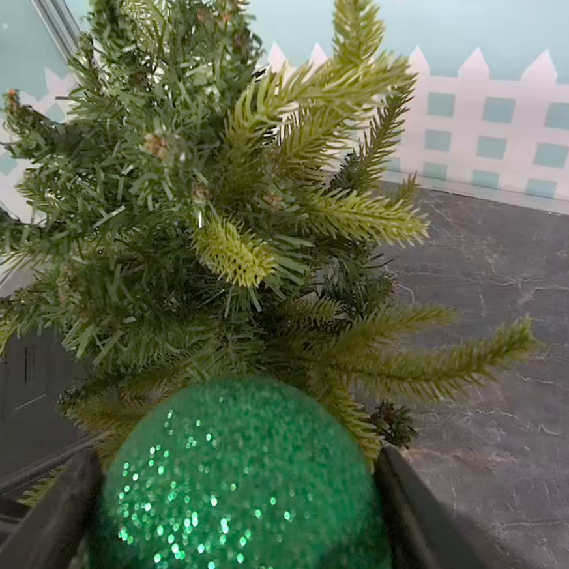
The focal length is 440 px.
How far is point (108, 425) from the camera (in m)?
0.285
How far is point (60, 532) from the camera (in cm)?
6.5
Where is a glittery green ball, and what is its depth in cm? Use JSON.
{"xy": [236, 506], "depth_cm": 7.0}
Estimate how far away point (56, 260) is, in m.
0.168
